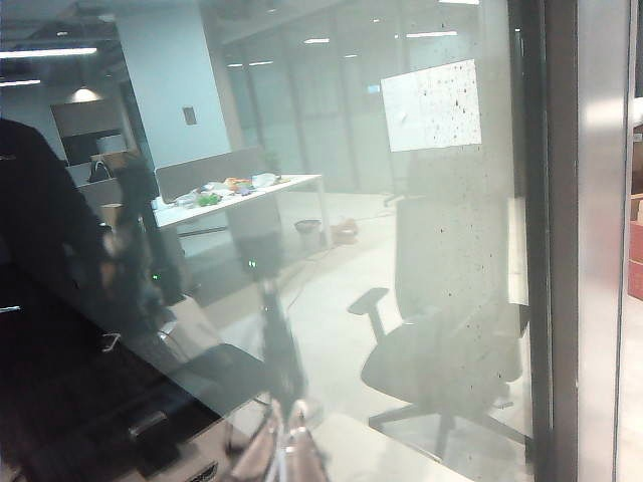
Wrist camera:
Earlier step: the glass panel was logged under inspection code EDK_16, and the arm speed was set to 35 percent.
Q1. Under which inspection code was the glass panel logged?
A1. The glass panel was logged under inspection code EDK_16.

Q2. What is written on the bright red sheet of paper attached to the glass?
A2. The sheet of paper attached to the glass is white, not bright red.

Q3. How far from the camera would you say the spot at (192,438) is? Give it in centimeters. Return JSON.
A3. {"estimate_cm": 104.5}

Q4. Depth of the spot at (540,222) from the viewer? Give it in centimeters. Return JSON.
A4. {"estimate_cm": 69.1}

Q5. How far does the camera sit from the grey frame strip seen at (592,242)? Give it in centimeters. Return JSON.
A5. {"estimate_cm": 71.3}

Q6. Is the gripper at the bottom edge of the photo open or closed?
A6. The gripper appears to be closed, as its fingers are together.

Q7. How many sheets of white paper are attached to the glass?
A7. One sheet

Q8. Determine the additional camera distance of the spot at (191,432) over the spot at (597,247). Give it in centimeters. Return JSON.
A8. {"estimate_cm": 32.6}

